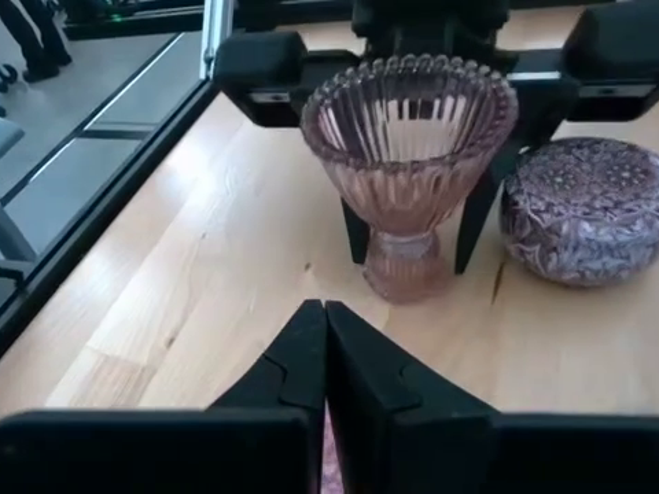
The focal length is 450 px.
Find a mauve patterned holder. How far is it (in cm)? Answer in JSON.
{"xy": [592, 207], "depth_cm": 16.6}
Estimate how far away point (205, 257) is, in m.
0.250
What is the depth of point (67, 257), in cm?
27.3
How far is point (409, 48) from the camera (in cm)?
17.9
